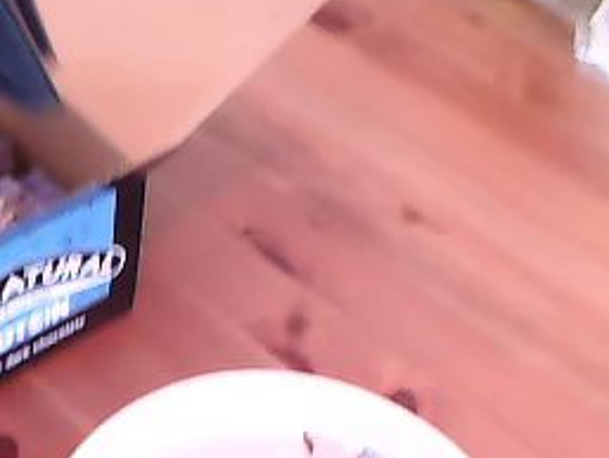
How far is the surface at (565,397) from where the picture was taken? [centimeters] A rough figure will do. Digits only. 53
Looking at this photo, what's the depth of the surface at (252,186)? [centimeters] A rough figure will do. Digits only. 60
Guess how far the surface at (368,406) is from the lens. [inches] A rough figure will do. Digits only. 18
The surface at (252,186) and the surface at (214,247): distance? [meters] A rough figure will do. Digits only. 0.06
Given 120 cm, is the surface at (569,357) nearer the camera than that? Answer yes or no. yes
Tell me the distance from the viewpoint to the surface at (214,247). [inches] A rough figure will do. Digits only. 22
